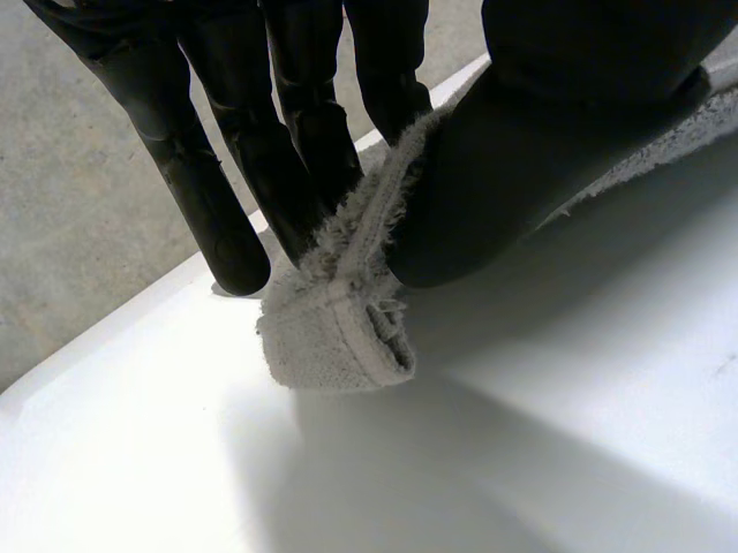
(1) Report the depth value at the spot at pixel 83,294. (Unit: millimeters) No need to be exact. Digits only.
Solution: 592
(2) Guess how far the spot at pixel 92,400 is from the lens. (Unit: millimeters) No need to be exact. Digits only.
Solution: 351
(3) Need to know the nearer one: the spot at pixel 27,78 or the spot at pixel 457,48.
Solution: spot at pixel 27,78
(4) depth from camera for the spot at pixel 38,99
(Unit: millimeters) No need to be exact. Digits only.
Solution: 536
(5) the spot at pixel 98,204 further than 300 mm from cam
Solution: Yes
